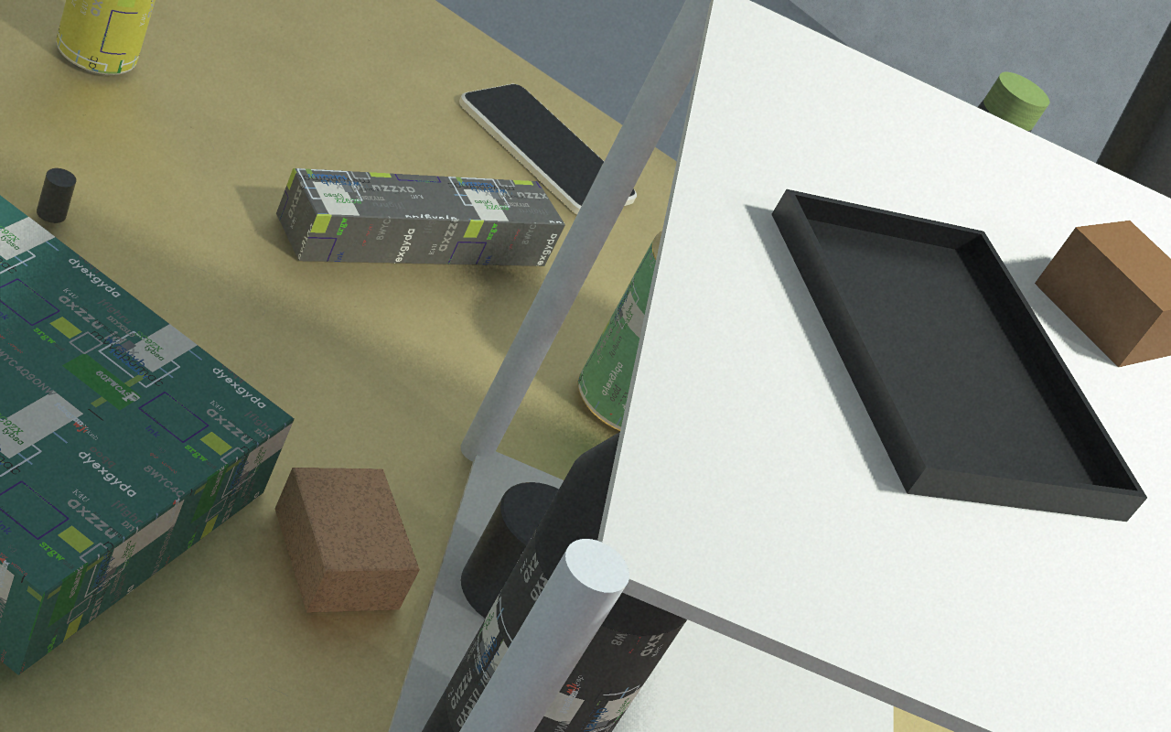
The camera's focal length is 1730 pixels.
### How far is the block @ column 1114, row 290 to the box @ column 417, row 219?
Best guess: 50.9 centimeters.

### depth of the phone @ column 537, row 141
Its depth is about 127.5 centimeters.

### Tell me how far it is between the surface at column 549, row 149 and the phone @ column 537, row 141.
About 1.1 centimeters, straight-line.

